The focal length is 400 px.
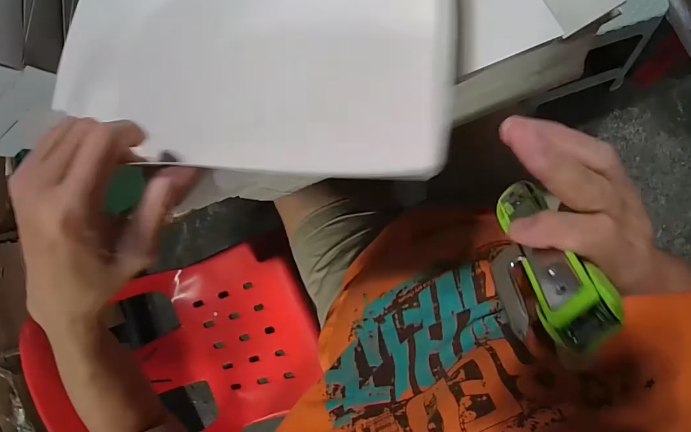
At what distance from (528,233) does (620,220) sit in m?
0.05

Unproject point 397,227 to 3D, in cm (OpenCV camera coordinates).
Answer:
(6.9, 1.6, 53.0)

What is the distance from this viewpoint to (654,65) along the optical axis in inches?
32.73

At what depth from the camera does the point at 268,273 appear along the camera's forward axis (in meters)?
0.79

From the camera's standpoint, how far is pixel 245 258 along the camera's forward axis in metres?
0.81

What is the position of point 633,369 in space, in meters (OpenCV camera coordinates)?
(0.180, 0.109, 0.197)

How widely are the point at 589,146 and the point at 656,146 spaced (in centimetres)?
105.0

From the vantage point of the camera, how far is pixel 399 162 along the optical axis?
0.19 metres

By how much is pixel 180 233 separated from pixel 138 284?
540 mm

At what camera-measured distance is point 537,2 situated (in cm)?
20.1

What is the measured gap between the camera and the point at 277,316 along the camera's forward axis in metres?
0.80

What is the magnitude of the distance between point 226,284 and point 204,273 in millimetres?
62

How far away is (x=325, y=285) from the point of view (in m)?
0.61

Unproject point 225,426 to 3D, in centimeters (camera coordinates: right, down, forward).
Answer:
(-28.7, 49.1, 80.8)

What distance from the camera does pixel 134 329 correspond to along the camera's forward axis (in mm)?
1232

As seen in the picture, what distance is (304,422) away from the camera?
0.935ft
